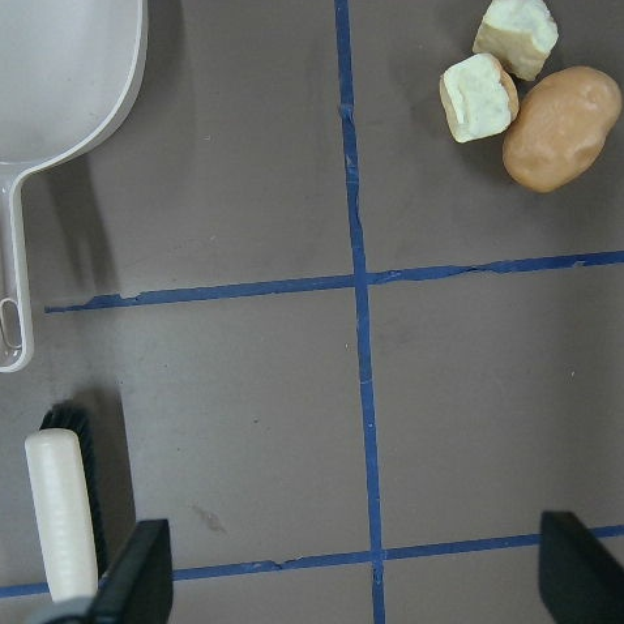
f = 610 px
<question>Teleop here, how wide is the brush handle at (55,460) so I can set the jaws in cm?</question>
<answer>about 3.8 centimeters</answer>
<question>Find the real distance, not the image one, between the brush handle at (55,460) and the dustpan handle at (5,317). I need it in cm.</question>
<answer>about 11.2 centimeters</answer>
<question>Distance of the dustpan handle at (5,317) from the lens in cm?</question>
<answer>about 40.2 centimeters</answer>
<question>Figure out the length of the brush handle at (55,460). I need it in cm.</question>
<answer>about 13.0 centimeters</answer>
